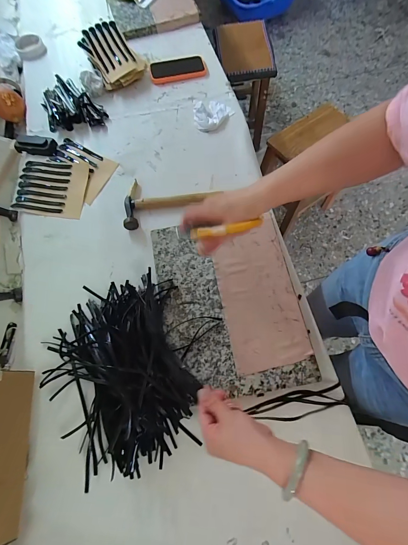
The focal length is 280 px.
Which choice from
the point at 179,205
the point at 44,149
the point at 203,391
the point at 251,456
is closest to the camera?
the point at 251,456

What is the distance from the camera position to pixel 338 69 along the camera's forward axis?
1945 millimetres

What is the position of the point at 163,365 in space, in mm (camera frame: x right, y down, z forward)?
(-77, 175, 524)

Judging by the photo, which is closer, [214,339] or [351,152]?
[351,152]

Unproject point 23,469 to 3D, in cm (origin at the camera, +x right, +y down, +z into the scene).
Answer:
(-32.1, 35.1, 49.6)

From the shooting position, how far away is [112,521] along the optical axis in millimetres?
468

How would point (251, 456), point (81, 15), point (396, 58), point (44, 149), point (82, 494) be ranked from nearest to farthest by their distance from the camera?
1. point (251, 456)
2. point (82, 494)
3. point (44, 149)
4. point (81, 15)
5. point (396, 58)

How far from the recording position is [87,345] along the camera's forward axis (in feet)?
1.807

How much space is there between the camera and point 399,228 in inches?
57.49

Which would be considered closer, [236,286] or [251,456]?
[251,456]

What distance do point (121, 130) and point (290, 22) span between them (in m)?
2.232

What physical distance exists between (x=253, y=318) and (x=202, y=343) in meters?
0.116

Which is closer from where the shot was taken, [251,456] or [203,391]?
[251,456]

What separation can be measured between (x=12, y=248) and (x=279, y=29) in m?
2.477

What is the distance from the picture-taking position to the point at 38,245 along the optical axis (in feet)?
2.218

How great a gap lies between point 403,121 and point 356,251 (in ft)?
4.033

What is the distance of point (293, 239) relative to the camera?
4.727ft

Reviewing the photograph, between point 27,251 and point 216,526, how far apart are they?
2.262 feet

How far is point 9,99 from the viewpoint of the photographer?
79.4cm

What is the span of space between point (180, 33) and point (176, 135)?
0.443 meters

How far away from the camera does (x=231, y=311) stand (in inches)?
22.39

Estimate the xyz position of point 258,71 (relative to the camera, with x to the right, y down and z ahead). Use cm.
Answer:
(23.7, -87.1, 120.7)

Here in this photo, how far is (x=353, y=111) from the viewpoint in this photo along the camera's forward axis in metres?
1.761
